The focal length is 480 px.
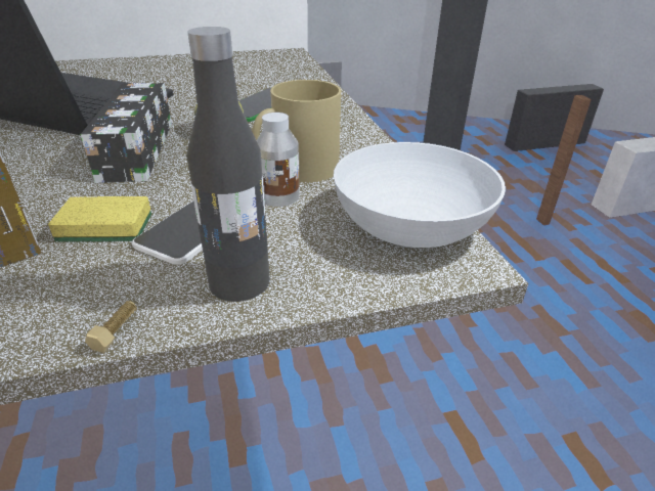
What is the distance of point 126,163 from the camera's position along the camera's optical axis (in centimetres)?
62.4

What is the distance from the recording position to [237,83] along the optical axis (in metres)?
1.000

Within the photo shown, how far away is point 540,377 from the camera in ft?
5.116

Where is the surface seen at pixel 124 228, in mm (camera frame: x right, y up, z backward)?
(-219, 18, -517)

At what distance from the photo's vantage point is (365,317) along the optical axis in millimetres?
444

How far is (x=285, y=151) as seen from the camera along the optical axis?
55.3 centimetres

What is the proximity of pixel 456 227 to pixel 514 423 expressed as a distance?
3.883ft

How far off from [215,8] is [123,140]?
69.9 centimetres

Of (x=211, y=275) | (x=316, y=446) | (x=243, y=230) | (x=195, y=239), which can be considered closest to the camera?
(x=243, y=230)

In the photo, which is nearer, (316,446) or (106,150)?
(106,150)

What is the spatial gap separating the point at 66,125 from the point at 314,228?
0.482m

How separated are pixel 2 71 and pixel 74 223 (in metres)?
0.387

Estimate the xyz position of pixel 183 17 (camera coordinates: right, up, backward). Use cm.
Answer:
(-34.4, 54.4, -114.5)

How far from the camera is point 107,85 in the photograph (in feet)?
3.082

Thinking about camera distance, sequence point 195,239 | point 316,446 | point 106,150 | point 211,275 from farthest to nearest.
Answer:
point 316,446, point 106,150, point 195,239, point 211,275

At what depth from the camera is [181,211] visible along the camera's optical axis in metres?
0.566

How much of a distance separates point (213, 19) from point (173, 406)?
3.588 feet

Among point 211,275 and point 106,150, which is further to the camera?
point 106,150

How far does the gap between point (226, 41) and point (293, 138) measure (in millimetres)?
228

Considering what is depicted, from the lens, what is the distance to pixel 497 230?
226.9 cm

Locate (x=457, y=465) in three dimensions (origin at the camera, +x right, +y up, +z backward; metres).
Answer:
(0.357, -0.603, -1.310)

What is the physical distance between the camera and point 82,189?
622 millimetres
